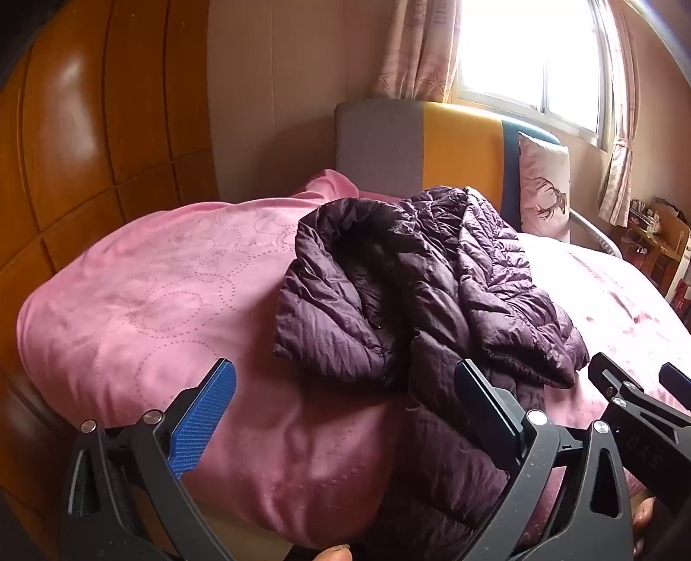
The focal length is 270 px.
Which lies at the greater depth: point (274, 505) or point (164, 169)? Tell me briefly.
Of point (274, 505) and point (164, 169), the one with the larger depth is point (164, 169).
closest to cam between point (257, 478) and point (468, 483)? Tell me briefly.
Between point (257, 478) and point (468, 483), the one that comes first in depth is point (468, 483).
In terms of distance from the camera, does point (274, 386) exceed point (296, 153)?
nope
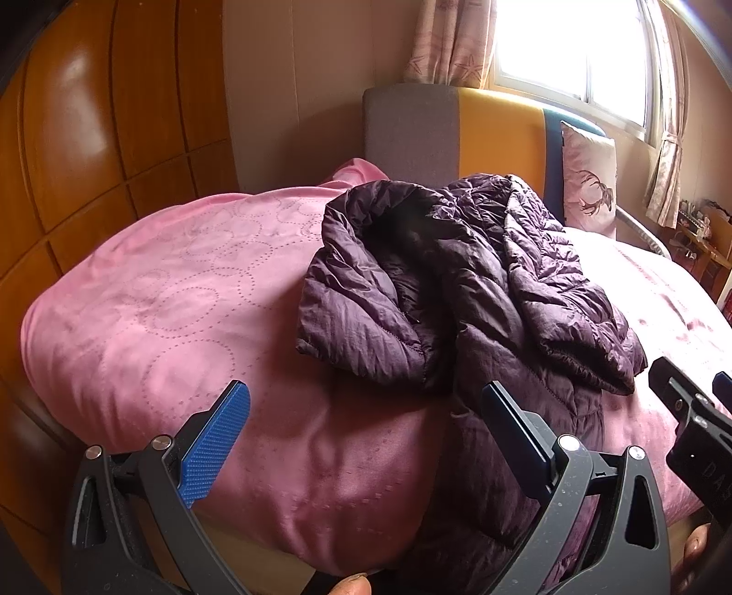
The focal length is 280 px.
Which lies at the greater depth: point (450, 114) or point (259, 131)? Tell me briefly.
Of point (450, 114) and point (259, 131), the one with the larger depth is point (259, 131).
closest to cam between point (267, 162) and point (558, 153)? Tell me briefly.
Between point (267, 162) and point (558, 153), the one that comes first in depth is point (558, 153).
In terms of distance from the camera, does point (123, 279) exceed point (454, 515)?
yep
